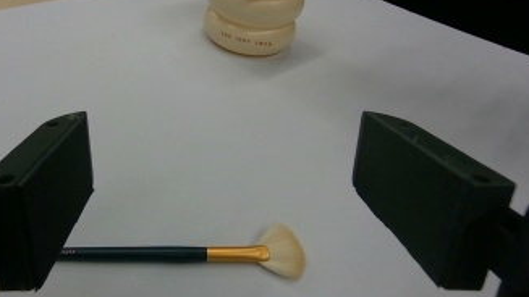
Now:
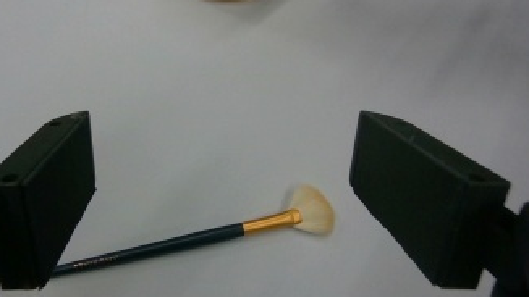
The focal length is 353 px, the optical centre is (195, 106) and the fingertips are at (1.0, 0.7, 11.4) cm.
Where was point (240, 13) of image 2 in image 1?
[253, 67]
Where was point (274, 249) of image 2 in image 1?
[235, 282]
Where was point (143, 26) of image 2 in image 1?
[160, 62]
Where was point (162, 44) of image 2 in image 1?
[173, 79]
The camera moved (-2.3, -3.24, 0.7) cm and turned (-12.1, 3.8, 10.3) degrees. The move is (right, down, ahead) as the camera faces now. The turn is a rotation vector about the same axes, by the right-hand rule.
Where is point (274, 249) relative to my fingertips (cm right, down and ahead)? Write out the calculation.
Match in image 1: (235, 282)
Lens distortion: small
With the camera's turn undone = (235, 282) rotated by (12.1, -3.8, -10.3) degrees = (231, 189)
Shift in y = 189 − 249 = -60 px
Pixels from centre = 189 − 106 = 83 px
Depth = (focal length × move down − pixels from centre × move ahead) / shift = (353 × (-3.24) − 83 × 0.7) / (-60) = (-1143.72 − 58.1) / (-60) = -1201.82 / (-60) = 20.0 cm
Right of the camera = (x − centre x) × depth / focal length = (274 − 195) × 20.0 / 353 = 4.5 cm
Down from the camera = (y − centre y) × depth / focal length = (249 − 106) × 20.0 / 353 = 8.1 cm
Offset = (right, down, depth) − fingertips = (4.5, 8.1, 20.0) − (1.0, 0.7, 11.4) = (3.5, 7.4, 8.6) cm
Between the fingers? no
